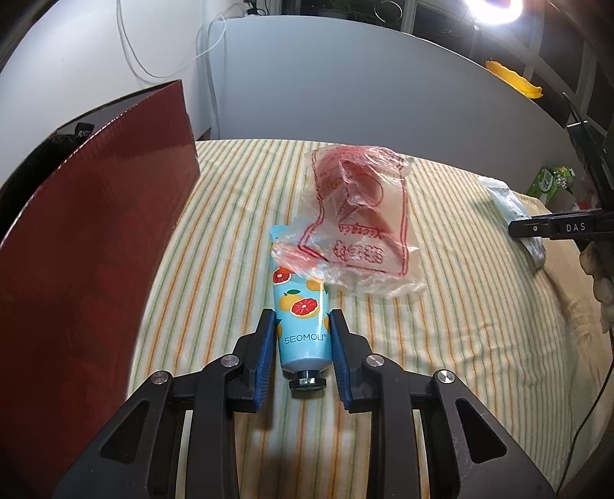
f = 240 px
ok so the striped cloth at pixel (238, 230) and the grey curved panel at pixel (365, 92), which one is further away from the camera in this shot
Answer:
grey curved panel
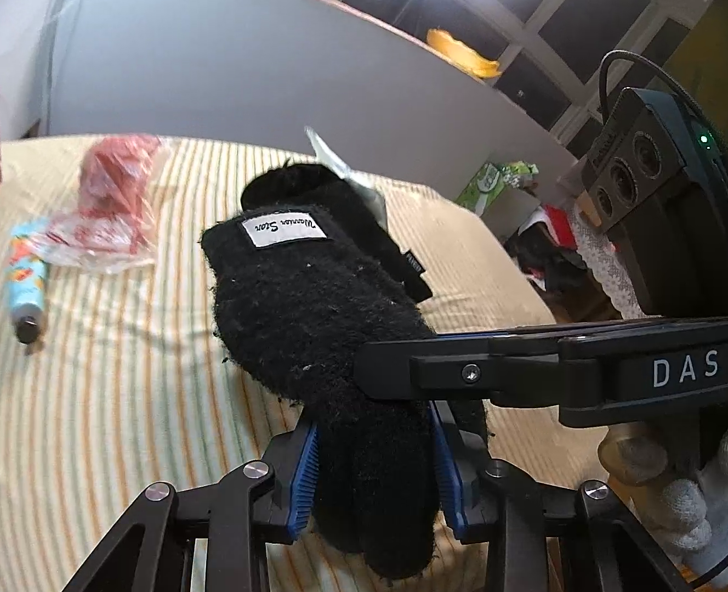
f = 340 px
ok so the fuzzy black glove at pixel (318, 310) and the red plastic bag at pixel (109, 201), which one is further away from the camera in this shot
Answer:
red plastic bag
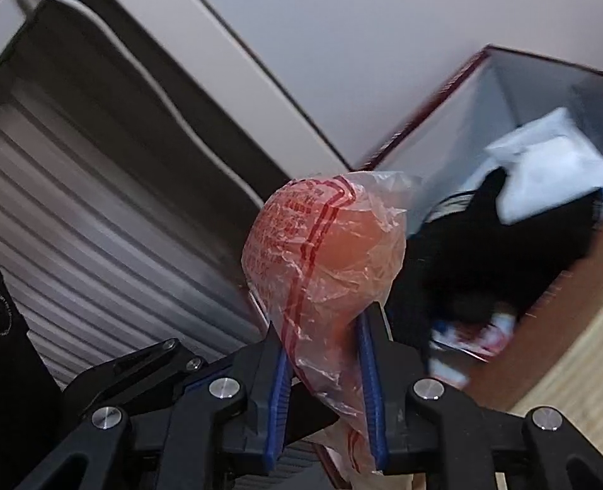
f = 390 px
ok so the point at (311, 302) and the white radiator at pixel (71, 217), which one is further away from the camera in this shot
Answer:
white radiator at pixel (71, 217)
